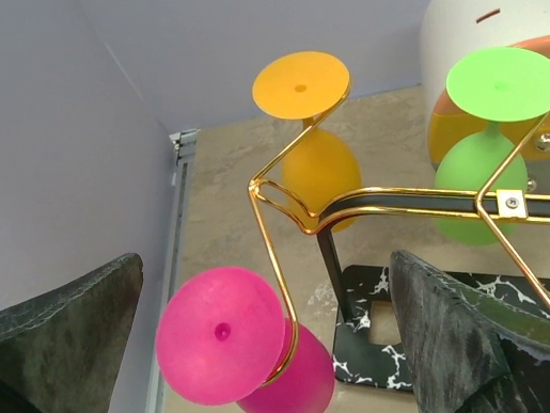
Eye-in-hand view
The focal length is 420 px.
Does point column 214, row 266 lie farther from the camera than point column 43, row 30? yes
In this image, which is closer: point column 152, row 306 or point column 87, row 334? I'd say point column 87, row 334.
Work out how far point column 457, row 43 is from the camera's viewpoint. Depth: 40.8cm.
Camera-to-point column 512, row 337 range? It's about 7.3cm away.
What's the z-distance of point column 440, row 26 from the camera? It's about 44.8cm away.
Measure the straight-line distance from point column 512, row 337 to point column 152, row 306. I'd say 59.8cm.
